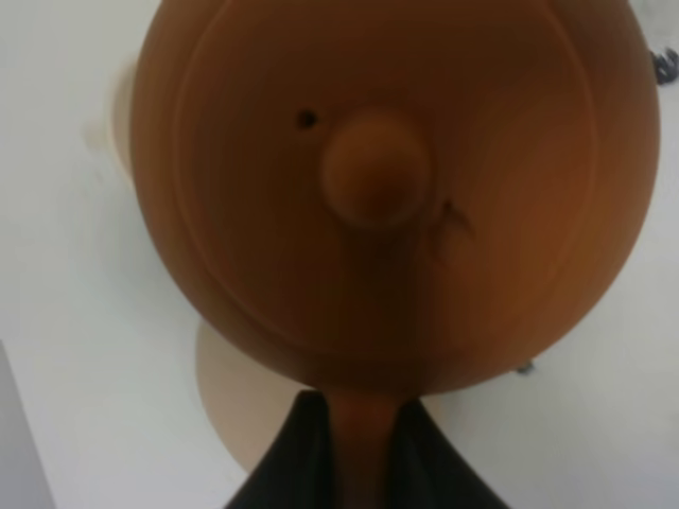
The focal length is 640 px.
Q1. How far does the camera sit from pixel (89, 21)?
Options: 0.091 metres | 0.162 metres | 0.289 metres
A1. 0.289 metres

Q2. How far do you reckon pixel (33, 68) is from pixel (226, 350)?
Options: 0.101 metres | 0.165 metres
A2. 0.165 metres

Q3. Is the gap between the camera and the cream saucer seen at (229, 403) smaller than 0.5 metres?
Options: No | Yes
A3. Yes

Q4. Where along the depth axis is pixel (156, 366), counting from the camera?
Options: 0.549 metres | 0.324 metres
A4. 0.324 metres

